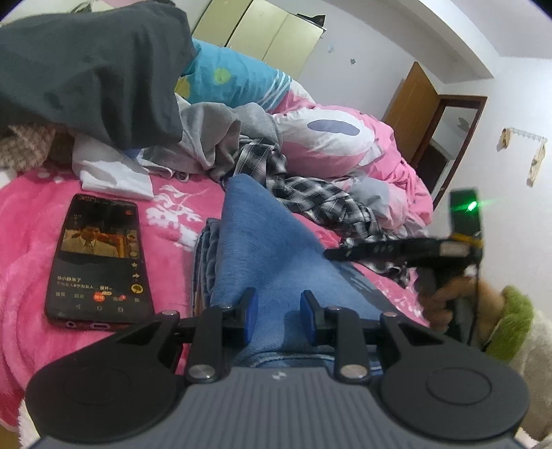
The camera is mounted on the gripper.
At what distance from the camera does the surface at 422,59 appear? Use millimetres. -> Roughly 2191 mm
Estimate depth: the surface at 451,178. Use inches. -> Roughly 78.8 in
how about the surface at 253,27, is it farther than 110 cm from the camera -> Yes
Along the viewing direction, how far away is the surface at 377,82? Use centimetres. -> Roughly 234.7 cm
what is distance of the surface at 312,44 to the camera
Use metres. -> Roughly 1.830 m
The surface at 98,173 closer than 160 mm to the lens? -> No
